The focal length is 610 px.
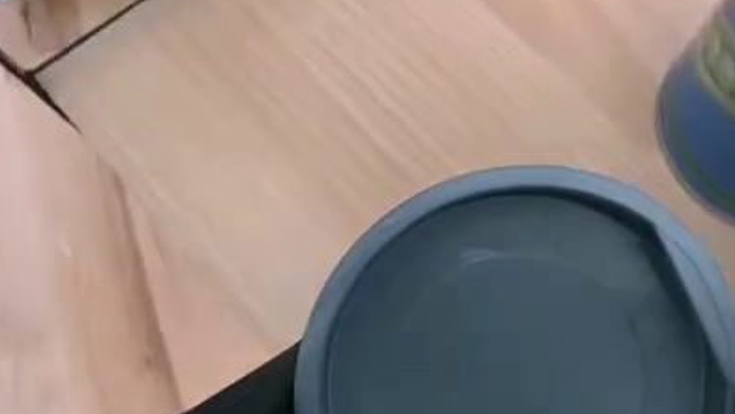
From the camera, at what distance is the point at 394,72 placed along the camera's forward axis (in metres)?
0.185

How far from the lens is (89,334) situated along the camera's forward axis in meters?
0.320

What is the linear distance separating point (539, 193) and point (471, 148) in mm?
93

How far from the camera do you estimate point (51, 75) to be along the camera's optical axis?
19.4 cm

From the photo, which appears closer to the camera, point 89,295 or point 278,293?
point 278,293

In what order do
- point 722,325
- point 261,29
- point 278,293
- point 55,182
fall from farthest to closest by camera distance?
point 55,182 > point 261,29 > point 278,293 > point 722,325

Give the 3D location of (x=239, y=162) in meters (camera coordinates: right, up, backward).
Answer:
(-0.035, 0.012, -0.179)

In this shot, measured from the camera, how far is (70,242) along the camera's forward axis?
13.30 inches

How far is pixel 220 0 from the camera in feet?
0.648

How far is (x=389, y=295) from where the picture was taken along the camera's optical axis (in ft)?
0.279

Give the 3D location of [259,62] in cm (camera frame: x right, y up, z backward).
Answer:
(-3.1, 4.2, -19.0)

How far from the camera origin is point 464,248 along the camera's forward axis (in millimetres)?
85

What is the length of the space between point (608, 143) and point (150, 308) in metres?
0.243

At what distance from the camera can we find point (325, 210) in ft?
0.565

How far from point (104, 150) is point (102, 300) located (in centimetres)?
16.6

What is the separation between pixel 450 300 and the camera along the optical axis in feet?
0.276

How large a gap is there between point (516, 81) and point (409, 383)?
0.122m

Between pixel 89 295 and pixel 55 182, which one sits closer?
pixel 89 295

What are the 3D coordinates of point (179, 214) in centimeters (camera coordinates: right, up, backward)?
(-5.1, -0.2, -17.6)

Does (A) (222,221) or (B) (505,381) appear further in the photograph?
(A) (222,221)

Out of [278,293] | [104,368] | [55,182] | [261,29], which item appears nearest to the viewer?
[278,293]

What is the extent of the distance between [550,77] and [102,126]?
13.1 cm

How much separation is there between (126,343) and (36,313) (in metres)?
0.049
